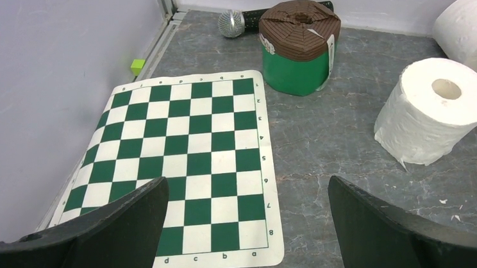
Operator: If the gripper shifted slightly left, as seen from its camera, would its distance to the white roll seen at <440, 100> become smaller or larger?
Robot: larger
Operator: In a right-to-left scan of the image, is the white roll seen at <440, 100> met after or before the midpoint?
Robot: before
